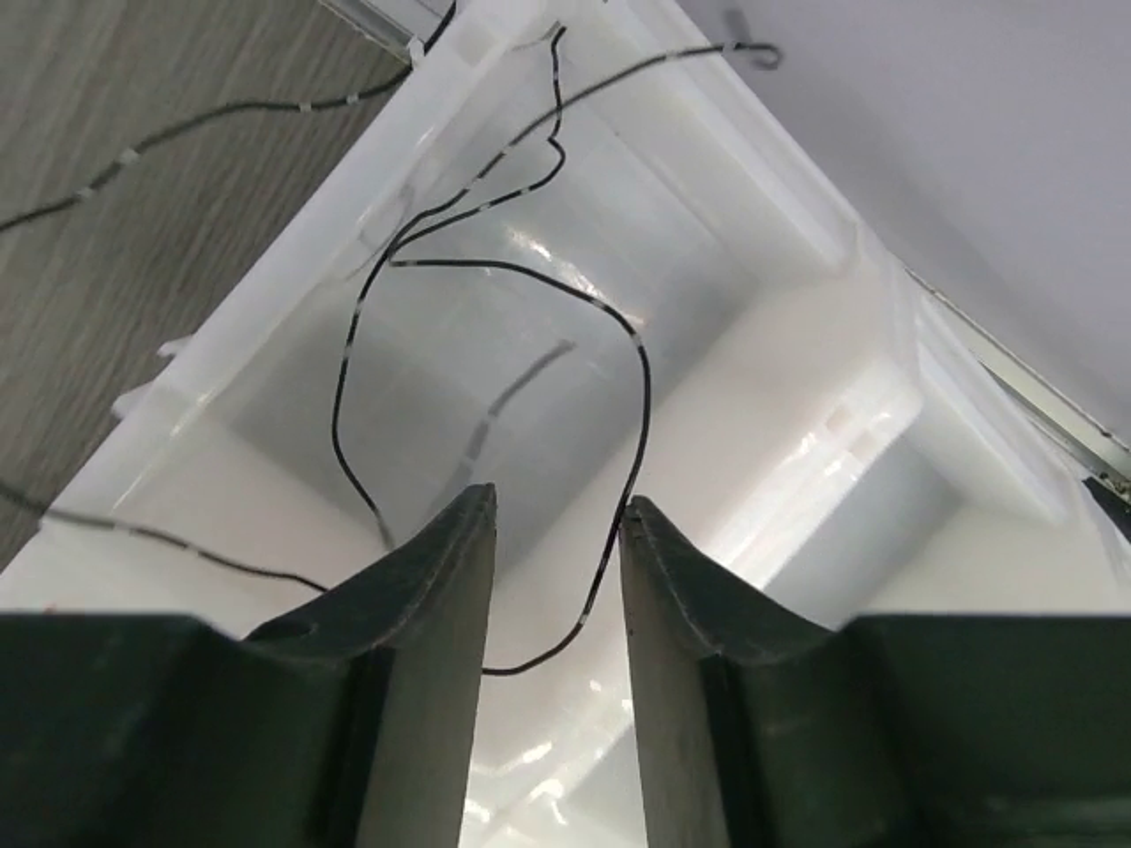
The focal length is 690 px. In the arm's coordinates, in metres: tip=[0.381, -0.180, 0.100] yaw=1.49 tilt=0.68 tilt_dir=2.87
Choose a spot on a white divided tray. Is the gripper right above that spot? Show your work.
White divided tray: at (838, 454)
Where the gripper would land: (524, 429)
Error right in the image ≈ 0.067 m
Error up in the image ≈ 0.008 m (measured in the arm's xy plane; from this camera angle, the point appears below the landing spot)
Image right, in the arm's axes = (cos(yaw), sin(yaw)) = (cos(1.49), sin(1.49)) = (0.081, 0.997)
Image up, in the arm's axes = (-sin(yaw), cos(yaw)) = (-0.997, 0.081)
Move = error right × image right + error up × image up = 0.067 × (0.081, 0.997) + 0.008 × (-0.997, 0.081) = (-0.003, 0.067) m
Goal = tip + move = (0.381, -0.180) + (-0.003, 0.067) = (0.378, -0.113) m
Length of the move = √((-0.003)² + 0.067²) = 0.067 m
Lined up (within 0.02 m)? 0.067 ≥ 0.02, so no
